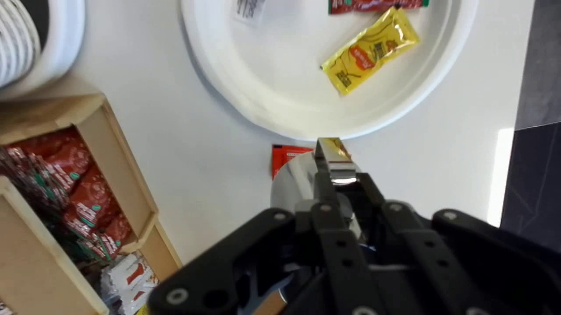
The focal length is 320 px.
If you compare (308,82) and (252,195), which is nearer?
(308,82)

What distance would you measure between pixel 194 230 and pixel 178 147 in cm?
13.1

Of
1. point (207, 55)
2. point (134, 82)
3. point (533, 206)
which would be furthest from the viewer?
point (533, 206)

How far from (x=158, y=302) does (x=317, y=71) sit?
25.4cm

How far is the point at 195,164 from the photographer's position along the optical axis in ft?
1.21

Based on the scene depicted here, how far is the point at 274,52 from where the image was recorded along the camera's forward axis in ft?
0.95

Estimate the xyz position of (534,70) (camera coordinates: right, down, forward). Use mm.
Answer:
(837, -294, 1071)

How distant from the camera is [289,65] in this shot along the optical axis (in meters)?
0.29

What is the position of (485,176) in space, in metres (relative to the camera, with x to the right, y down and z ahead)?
(0.223, 0.019, 0.354)

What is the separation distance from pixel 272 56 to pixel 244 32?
0.103 feet

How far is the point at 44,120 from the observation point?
278mm

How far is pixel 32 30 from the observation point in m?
0.27

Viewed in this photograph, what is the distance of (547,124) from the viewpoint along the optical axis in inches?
46.62

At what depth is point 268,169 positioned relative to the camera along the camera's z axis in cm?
36.6

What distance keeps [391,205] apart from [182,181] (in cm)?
30.3

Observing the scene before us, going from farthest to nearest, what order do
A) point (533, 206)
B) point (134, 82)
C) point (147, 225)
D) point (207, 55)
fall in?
1. point (533, 206)
2. point (147, 225)
3. point (134, 82)
4. point (207, 55)

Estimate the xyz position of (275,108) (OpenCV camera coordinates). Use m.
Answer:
(-0.007, -0.049, 0.311)

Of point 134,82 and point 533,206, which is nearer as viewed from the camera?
point 134,82

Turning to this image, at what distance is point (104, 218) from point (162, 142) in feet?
0.32

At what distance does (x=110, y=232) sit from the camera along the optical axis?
33.4 cm

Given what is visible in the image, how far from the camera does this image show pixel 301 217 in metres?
0.13

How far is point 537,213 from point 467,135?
4.879 ft

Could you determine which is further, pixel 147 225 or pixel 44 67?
pixel 147 225
